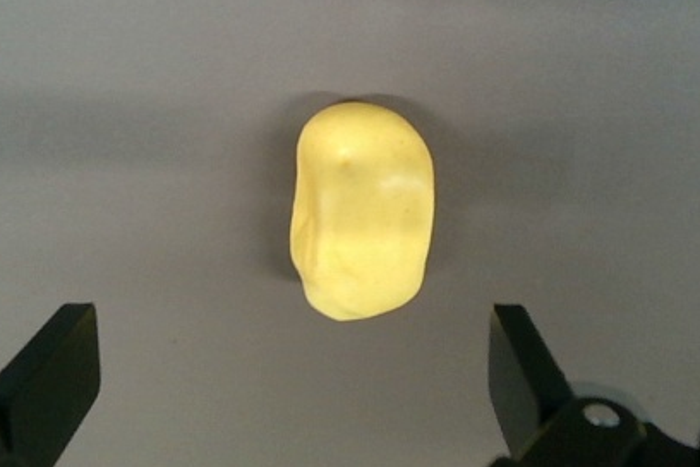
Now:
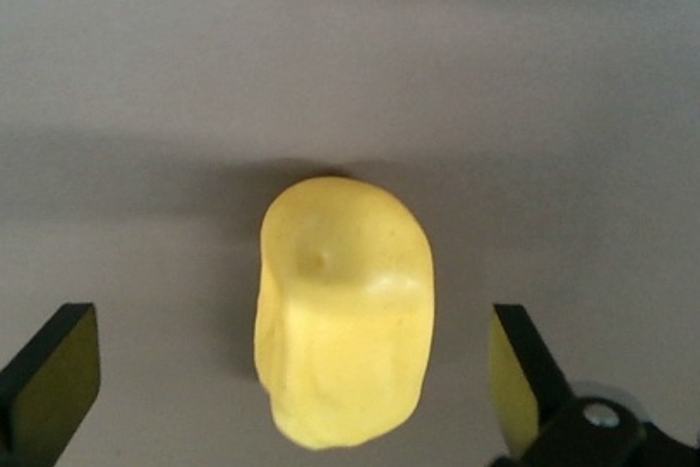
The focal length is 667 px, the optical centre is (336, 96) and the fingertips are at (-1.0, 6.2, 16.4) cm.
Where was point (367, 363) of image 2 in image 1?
[381, 244]
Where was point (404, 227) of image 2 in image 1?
[410, 138]
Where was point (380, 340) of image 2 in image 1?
[391, 225]
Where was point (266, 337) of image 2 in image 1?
[301, 227]
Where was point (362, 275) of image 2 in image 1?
[377, 174]
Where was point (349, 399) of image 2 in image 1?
[366, 273]
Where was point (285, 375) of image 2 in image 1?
[316, 255]
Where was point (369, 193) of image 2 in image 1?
[382, 113]
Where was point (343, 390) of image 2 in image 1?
[362, 266]
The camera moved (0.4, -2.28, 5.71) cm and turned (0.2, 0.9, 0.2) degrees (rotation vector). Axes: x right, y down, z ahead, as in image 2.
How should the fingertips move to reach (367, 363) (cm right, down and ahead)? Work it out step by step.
In image 1: (381, 244)
Lens distortion: small
Without the rotation = (381, 244) rotated by (-0.2, -0.9, -0.2) degrees = (371, 246)
Shift in y = 246 − 363 = -117 px
Pixels from centre = 246 − 96 = 150 px
Depth = (focal length × move down − pixels from centre × move ahead) ÷ shift = (667 × (-2.28) − 150 × 5.71) ÷ (-117) = (-1520.76 − 856.5) ÷ (-117) = -2377.26 ÷ (-117) = 20.3 cm
Right of the camera = (x − centre x) × depth ÷ focal length = (367 − 336) × 20.3 ÷ 667 = 0.9 cm
Down from the camera = (y − centre y) × depth ÷ focal length = (363 − 96) × 20.3 ÷ 667 = 8.1 cm
From the fingertips = (right, down, depth) − fingertips = (0.9, 8.1, 20.3) − (-1.0, 6.2, 16.4) = (1.9, 1.9, 3.9) cm
Between the fingers? no
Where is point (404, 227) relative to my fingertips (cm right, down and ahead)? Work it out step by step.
In image 1: (410, 138)
Lens distortion: small
Without the rotation = (410, 138) rotated by (-0.2, -0.9, -0.2) degrees = (400, 140)
Shift in y = 140 − 227 = -87 px
Pixels from centre = 140 − 96 = 44 px
Depth = (focal length × move down − pixels from centre × move ahead) ÷ shift = (667 × (-2.28) − 44 × 5.71) ÷ (-87) = (-1520.76 − 251.24) ÷ (-87) = -1772 ÷ (-87) = 20.4 cm
Right of the camera = (x − centre x) × depth ÷ focal length = (404 − 336) × 20.4 ÷ 667 = 2.1 cm
Down from the camera = (y − centre y) × depth ÷ focal length = (227 − 96) × 20.4 ÷ 667 = 4.0 cm
From the fingertips = (right, down, depth) − fingertips = (2.1, 4.0, 20.4) − (-1.0, 6.2, 16.4) = (3.1, -2.2, 4.0) cm
Between the fingers? no
